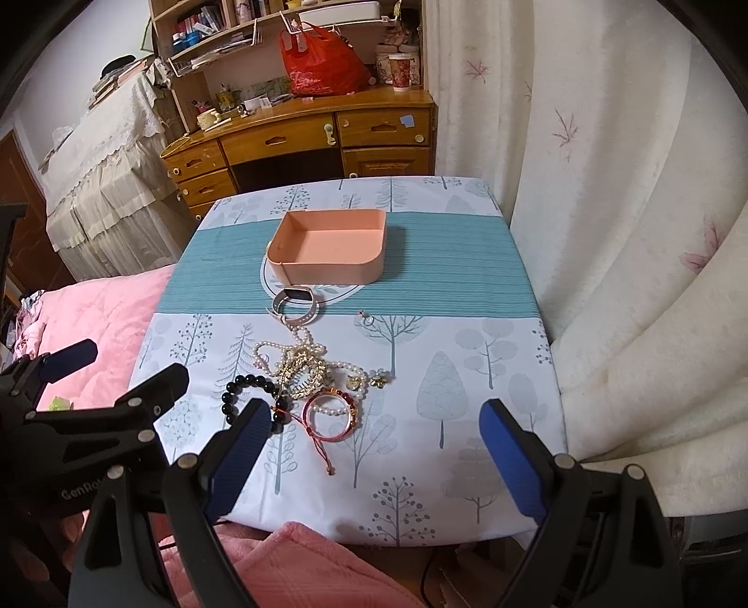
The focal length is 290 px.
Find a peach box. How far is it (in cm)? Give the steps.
Location: (331, 245)
Opposite edges: (267, 247), (384, 246)
Apparent span = √((384 − 267)² + (247 − 246)²) = 117 px
Physical span ≈ 18.7 cm
Depth = focal length × physical span / apparent span = 290 × 18.7 / 117 = 46.4 cm
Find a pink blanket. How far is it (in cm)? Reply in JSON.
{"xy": [131, 298], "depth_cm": 63.2}
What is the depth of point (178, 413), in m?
0.322
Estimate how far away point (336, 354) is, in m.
0.356
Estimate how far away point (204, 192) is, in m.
1.062
